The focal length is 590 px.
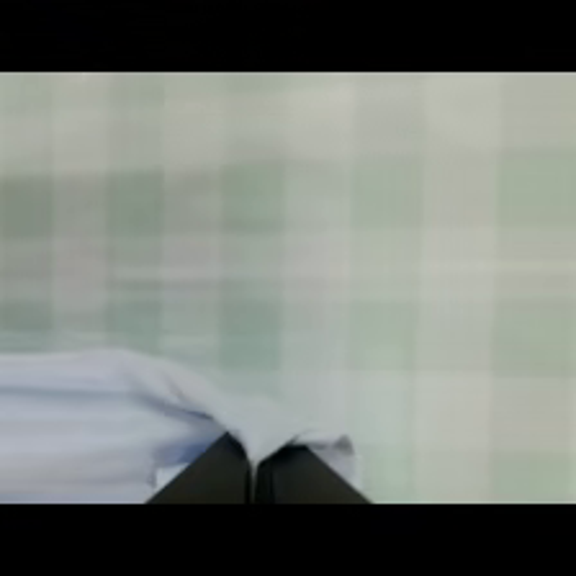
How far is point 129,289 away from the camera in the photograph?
0.383 m

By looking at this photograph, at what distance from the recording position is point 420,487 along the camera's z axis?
0.330 m

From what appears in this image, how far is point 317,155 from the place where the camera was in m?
0.353

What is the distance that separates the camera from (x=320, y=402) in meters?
0.348

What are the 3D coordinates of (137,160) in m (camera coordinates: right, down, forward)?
(-0.073, -0.104, 0.382)

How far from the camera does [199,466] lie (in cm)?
15.1

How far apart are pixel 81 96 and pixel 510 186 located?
0.900 feet

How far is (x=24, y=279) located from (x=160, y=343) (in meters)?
0.109

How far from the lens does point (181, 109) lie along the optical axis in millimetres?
375

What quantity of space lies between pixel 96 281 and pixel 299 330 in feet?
0.457

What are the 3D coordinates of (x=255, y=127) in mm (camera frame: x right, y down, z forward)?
(4, -119, 362)

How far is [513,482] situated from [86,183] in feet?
1.033

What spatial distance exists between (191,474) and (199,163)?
0.265 metres

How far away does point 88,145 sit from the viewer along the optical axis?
0.389m

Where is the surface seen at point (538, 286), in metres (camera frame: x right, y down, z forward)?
(0.157, -0.019, 0.322)

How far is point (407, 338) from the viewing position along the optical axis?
338 mm

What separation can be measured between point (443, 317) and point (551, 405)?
7.2 centimetres

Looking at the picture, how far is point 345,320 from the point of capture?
0.346 metres
